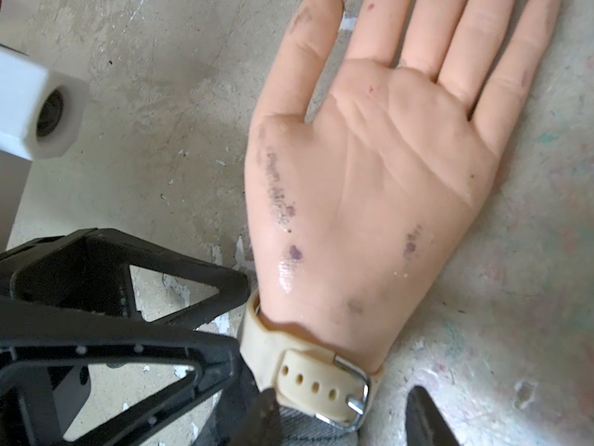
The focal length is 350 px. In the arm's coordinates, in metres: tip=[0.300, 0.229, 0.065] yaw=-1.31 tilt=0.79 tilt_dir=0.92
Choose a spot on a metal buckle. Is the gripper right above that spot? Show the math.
Metal buckle: pixel (357, 402)
Going straight down, the gripper lands at: (414, 358)
Error right in the picture: about -0.006 m
Error up in the picture: about -0.006 m
Picture right, in the arm's axes = (cos(yaw), sin(yaw)) = (cos(-1.31), sin(-1.31)) = (0.258, -0.966)
Picture up, in the arm's axes = (-sin(yaw), cos(yaw)) = (0.966, 0.258)
Move = error right * picture right + error up * picture up = -0.006 * (0.258, -0.966) + (-0.006) * (0.966, 0.258) = (-0.007, 0.004) m
Target = tip + move = (0.300, 0.229) + (-0.007, 0.004) = (0.293, 0.233) m
Distance to move = sqrt((-0.007)^2 + 0.004^2) = 0.008 m
Lined up (within 0.02 m)? 0.008 < 0.02, so yes
